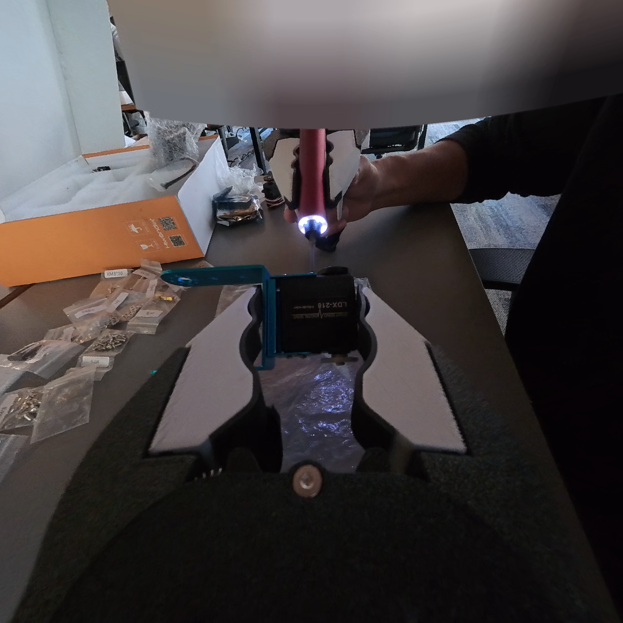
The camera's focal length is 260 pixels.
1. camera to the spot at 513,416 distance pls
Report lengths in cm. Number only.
18.3
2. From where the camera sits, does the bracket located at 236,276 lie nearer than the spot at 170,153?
Yes.
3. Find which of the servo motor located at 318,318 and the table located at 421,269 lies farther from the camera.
table
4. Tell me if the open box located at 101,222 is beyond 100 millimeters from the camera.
Yes.
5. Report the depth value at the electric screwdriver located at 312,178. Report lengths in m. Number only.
0.175
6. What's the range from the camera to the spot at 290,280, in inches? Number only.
5.3
